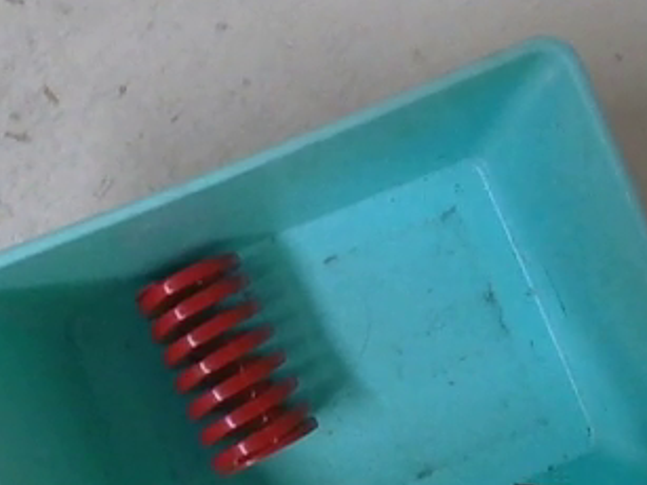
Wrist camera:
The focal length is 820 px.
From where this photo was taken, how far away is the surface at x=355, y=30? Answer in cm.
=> 24.3 cm
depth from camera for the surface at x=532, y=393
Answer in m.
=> 0.231 m
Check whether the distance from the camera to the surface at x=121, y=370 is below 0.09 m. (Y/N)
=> N
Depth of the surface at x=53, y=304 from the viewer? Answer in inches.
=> 8.1 in
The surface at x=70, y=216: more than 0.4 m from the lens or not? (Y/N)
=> N
